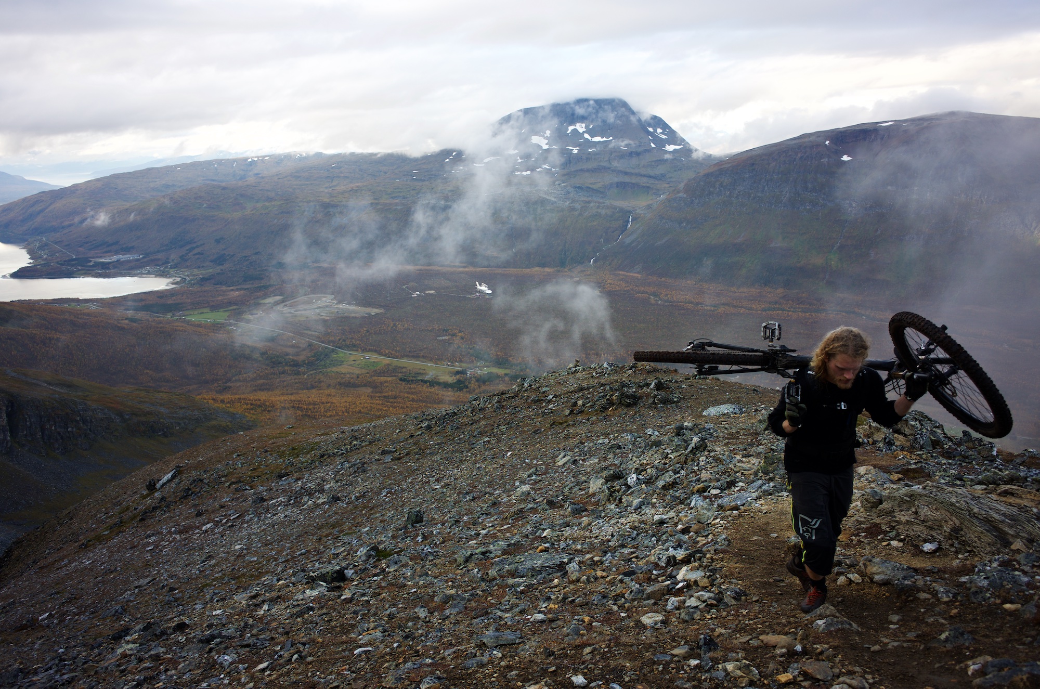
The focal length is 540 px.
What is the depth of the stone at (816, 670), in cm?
530.5
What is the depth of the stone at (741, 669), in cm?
562.1
